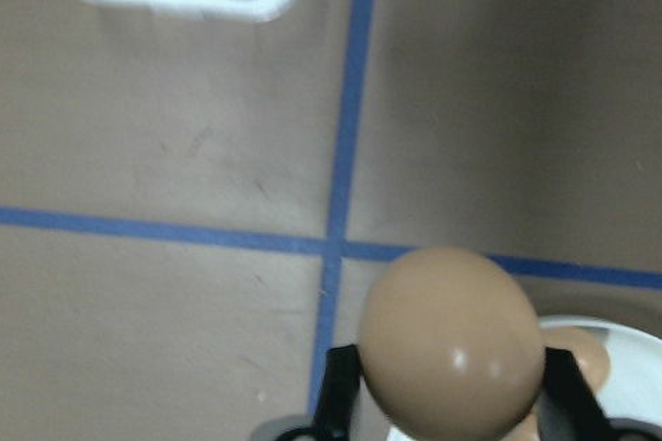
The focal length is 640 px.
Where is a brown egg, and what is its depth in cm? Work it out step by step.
Location: (448, 334)
Edge pixels: (364, 367), (538, 330)
Size in pixels = √((538 − 364)² + (367 − 330)²) = 178 px
True size ≈ 3.7 cm
Distance = focal length × true size ÷ size in pixels = 640 × 3.7 ÷ 178 = 13.3 cm
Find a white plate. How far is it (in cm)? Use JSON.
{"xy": [655, 386], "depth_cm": 34.0}
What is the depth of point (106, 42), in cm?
29.3
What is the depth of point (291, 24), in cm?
28.9
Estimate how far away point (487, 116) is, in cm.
30.0
